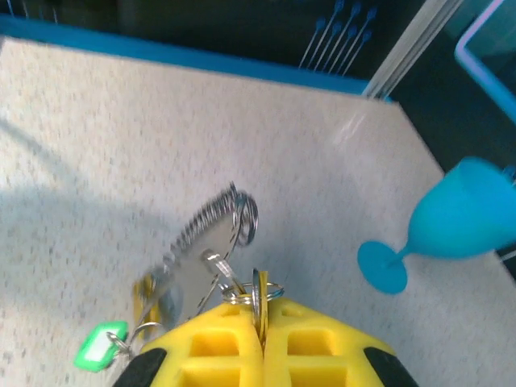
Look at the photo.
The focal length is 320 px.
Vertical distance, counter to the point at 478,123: 9.6cm
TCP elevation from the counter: 22.0cm
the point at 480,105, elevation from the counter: 11.6cm
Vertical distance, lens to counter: 30.9cm
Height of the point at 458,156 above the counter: 3.8cm
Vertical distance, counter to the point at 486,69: 15.7cm
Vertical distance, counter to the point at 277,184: 0.0cm
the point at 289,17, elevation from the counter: 8.5cm
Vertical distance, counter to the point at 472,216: 15.9cm
